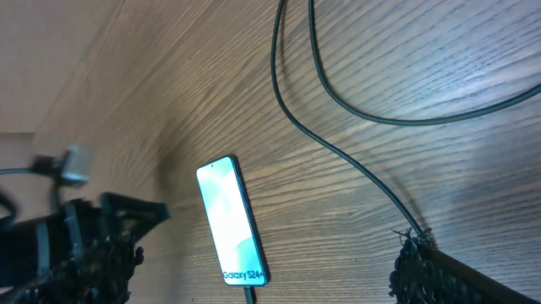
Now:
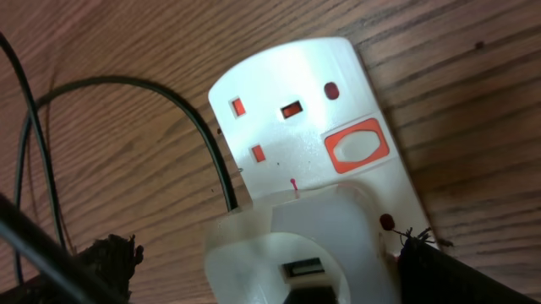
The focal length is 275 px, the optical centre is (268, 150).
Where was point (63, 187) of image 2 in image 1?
[325, 9]
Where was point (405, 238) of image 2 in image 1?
on the gripper
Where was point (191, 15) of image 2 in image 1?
out of view
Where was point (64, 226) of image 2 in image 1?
[317, 51]
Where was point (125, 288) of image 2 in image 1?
on the gripper
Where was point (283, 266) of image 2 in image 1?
out of view
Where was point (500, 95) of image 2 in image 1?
out of view
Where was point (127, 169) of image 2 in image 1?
out of view
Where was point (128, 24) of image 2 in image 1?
out of view
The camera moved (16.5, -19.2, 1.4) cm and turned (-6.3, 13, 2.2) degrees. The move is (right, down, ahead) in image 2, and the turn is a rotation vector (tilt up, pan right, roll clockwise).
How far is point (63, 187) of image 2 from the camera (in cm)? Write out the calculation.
Same point in image 1: (325, 9)
Lens distortion: small
Without the rotation = (325, 9) rotated by (6.3, -13, -2.2) degrees = (257, -29)
Shift in y = -29 - 187 = -216 px
Pixels from centre = -29 - 150 = -179 px
Depth = (focal length × move down - pixels from centre × move ahead) / shift = (275 × (-19.2) - (-179) × 1.4) / (-216) = (-5280 - (-250.6)) / (-216) = -5029.4 / (-216) = 23.3 cm
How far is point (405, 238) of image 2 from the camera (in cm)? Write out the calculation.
Same point in image 1: it moves with the camera, so can't triangulate
Depth ≈ 10.5 cm
